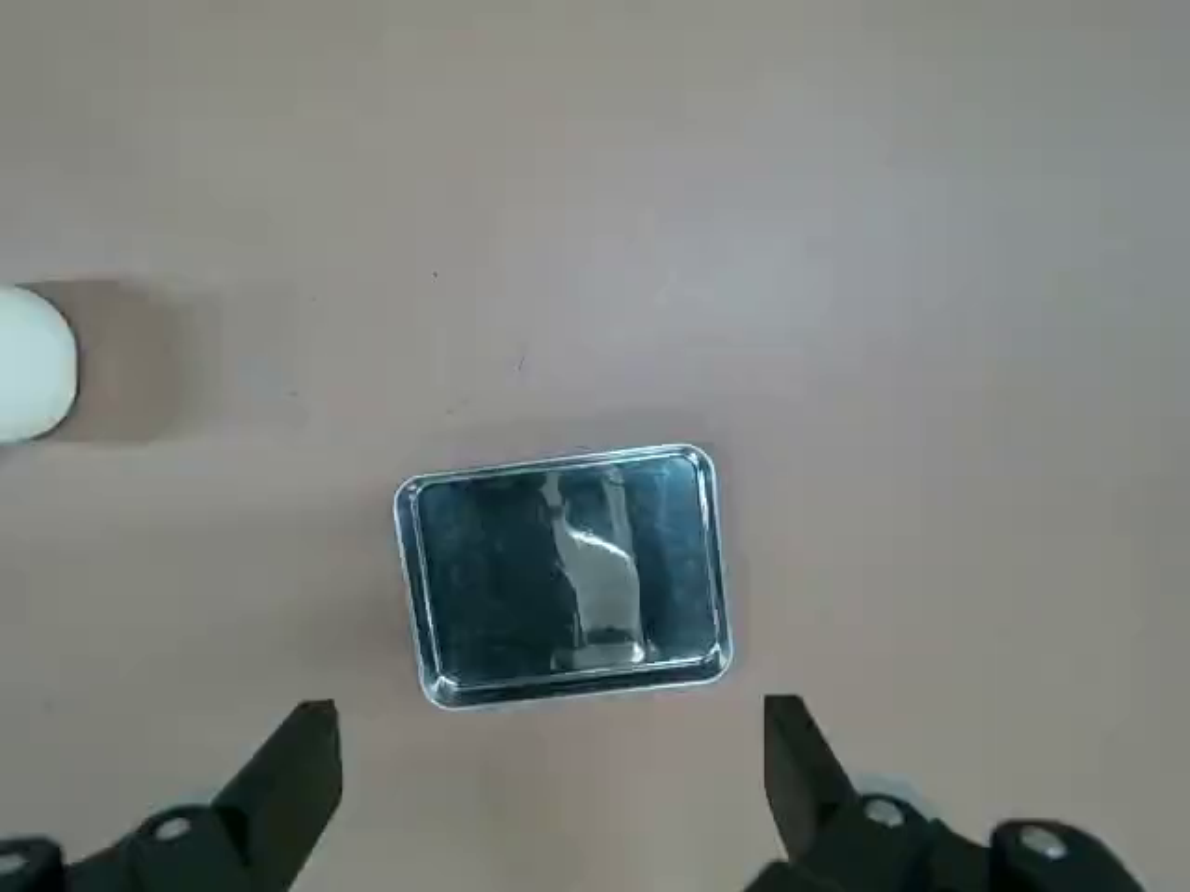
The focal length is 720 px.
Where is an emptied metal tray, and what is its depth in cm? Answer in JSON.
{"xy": [564, 575], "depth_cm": 60.7}
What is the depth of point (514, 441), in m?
0.604
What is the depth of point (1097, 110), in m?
0.568
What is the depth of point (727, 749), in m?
0.628
